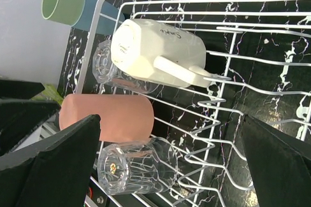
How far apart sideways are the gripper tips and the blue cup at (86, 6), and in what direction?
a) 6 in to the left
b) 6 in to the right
a

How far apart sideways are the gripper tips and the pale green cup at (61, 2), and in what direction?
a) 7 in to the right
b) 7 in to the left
b

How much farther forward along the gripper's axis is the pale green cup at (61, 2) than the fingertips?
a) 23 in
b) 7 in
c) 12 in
c

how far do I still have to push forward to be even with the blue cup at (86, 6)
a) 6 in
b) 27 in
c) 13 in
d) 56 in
c

